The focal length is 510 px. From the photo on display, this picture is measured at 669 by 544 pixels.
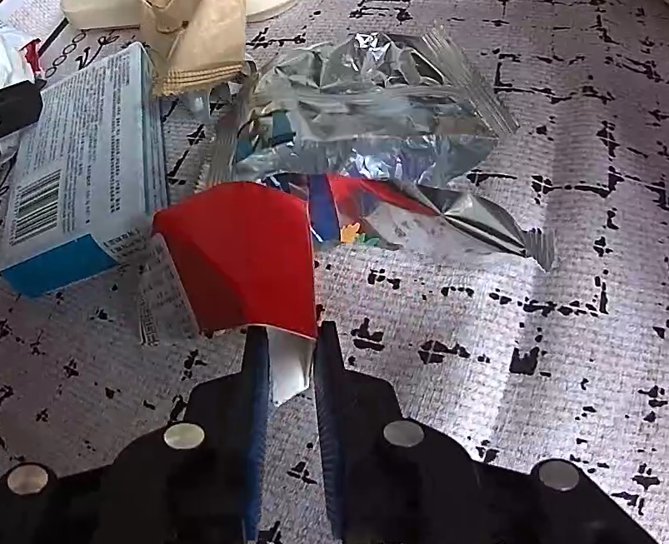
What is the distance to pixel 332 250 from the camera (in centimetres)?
15.7

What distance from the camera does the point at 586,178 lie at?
0.479ft

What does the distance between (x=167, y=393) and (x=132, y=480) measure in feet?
0.27

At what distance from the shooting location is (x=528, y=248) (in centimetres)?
14.2

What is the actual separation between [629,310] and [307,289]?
0.09 meters

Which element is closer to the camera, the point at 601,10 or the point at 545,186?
the point at 545,186

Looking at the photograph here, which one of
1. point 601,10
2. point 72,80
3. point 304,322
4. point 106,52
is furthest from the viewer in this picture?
point 106,52

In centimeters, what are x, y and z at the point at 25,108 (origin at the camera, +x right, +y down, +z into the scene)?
(-12.5, -6.4, 17.3)

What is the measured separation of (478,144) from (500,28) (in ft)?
0.26

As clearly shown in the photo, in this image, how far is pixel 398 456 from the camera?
0.250 feet

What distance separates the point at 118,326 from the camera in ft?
0.53

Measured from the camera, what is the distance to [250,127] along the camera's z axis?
0.471 ft

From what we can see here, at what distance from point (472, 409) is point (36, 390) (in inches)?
5.56

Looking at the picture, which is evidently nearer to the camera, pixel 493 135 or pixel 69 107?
pixel 493 135

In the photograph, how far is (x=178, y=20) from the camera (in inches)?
7.11

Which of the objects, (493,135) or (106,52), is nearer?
(493,135)

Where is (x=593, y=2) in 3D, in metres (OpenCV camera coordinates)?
(0.117, -0.112, 0.181)

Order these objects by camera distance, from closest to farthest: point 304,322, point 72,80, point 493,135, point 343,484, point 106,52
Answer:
point 343,484, point 304,322, point 493,135, point 72,80, point 106,52

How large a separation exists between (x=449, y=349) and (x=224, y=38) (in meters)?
0.13

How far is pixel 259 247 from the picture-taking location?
123mm

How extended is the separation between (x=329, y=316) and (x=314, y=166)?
0.141 feet

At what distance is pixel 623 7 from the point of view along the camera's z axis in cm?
17.7

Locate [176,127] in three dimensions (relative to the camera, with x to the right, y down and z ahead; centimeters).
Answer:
(-6.7, -6.1, 20.3)
